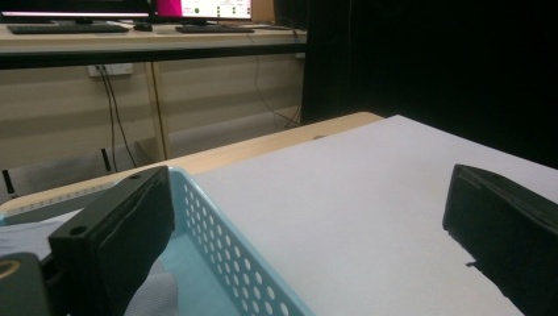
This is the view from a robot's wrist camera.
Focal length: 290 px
### Is the spot at pixel (1, 129) nearer the camera than the basket wall near (227, 253), or is it the reverse?
I'd say the basket wall near (227, 253).

### Straight-line distance, the basket wall near (227, 253) to the spot at pixel (284, 140)?
Around 40 cm, point to point.

### Give the depth of the pale cloth near (154, 296) relative to the camera.
19 cm.

### Which lies at the greater depth: the spot at pixel (419, 70) or the spot at pixel (357, 33)?
My answer is the spot at pixel (357, 33).

### The spot at pixel (124, 281) and the pale cloth near (154, 296): distance?
14 cm or so.

### How far is the spot at pixel (92, 99) from where the picture was taken?
123 cm from the camera.

